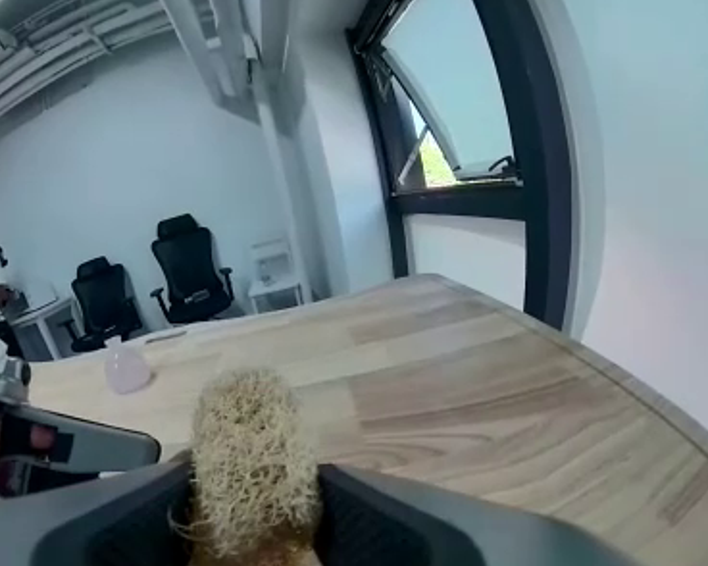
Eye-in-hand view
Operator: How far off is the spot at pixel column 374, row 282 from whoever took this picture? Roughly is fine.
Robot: 1.6 m
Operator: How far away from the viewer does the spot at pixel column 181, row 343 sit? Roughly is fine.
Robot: 0.5 m
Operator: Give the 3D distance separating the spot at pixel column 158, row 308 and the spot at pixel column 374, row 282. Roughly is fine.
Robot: 1.9 m
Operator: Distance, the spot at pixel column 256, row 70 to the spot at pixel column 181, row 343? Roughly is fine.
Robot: 2.0 m
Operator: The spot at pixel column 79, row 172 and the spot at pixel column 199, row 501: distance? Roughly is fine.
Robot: 3.1 m
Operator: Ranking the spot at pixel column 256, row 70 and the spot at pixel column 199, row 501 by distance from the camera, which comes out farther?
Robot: the spot at pixel column 256, row 70
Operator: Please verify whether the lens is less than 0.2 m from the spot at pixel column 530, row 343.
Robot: nope
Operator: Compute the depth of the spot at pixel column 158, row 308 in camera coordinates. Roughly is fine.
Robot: 2.2 m
